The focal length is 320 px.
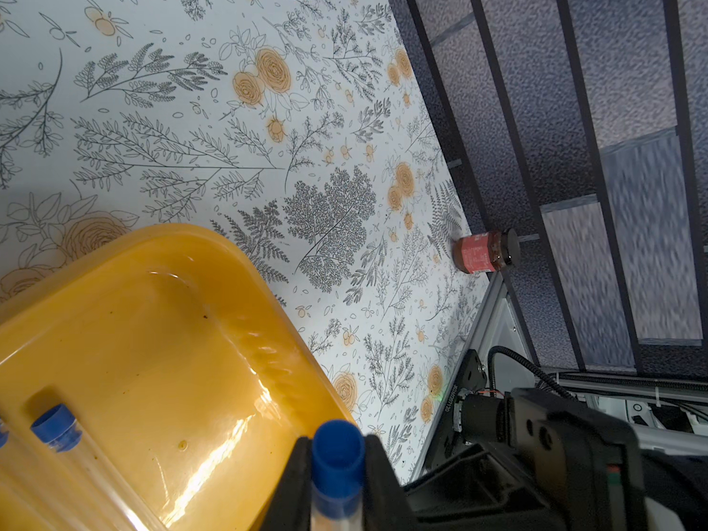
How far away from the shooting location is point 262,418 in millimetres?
253

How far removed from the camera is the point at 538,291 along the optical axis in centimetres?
66.7

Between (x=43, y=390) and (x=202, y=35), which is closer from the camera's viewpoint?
(x=43, y=390)

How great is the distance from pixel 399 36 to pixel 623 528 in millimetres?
549

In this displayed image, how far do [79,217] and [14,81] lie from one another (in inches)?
2.96

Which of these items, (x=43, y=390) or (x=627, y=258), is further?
(x=627, y=258)

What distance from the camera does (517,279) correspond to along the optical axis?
2.221 feet

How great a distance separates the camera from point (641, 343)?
621mm

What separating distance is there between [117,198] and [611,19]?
573mm

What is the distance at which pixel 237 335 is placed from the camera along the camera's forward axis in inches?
9.39

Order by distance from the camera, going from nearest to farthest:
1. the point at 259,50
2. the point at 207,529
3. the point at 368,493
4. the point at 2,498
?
the point at 368,493
the point at 2,498
the point at 207,529
the point at 259,50

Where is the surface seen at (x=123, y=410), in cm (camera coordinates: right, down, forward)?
(-14.0, 8.2, 18.5)

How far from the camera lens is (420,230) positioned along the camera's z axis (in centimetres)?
46.7

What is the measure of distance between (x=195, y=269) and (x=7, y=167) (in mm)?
107

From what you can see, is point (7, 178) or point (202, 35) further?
point (202, 35)

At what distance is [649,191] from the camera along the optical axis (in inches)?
19.42

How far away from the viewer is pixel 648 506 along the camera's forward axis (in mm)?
123

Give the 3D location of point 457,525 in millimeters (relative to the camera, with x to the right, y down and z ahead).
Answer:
(39, 94, 127)

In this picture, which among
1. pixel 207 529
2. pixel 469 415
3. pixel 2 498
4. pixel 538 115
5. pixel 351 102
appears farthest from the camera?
pixel 538 115

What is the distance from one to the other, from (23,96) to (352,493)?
0.819 feet

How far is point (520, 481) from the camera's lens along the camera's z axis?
0.468 ft

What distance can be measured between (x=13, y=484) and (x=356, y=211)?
0.323 metres

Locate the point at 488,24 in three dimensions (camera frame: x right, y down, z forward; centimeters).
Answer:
(19.2, -32.7, 48.1)
